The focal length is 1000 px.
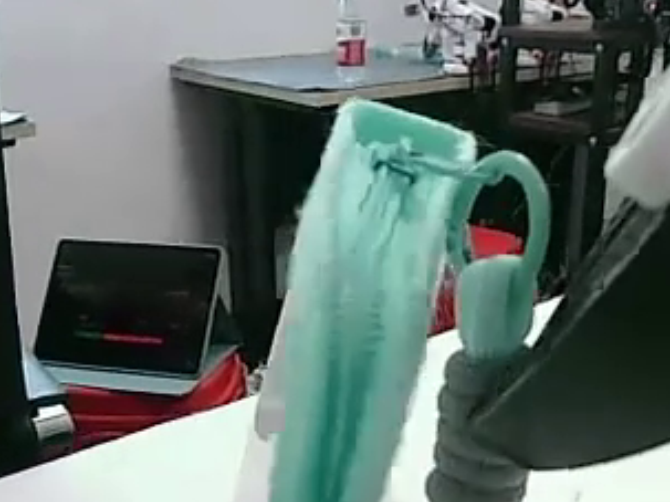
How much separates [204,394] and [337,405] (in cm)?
122.6

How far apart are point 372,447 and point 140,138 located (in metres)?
2.647

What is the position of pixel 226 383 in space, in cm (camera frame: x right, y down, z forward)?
(-15.1, 18.4, 137.3)

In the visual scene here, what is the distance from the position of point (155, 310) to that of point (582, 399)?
1268mm

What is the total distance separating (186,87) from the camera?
9.094 ft

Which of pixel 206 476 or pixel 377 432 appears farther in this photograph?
pixel 206 476

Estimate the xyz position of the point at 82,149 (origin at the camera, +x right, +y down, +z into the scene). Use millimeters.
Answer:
(-651, -260, 2615)

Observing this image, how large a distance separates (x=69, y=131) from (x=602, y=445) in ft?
8.445

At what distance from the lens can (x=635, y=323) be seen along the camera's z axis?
115 mm

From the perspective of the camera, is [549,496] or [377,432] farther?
[549,496]

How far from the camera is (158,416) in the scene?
1.307 metres

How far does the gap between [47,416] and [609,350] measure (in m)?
0.711

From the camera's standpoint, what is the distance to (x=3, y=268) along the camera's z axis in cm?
68.9

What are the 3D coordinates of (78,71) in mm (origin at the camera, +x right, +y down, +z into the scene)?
(-647, -448, 2576)

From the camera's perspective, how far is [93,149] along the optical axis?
263.1 cm

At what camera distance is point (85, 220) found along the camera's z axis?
2.640 metres

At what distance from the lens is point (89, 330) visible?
54.21 inches

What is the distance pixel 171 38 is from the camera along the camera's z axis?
270.8 cm

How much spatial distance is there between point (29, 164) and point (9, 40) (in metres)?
0.297

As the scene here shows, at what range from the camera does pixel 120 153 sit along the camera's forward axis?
267.6cm
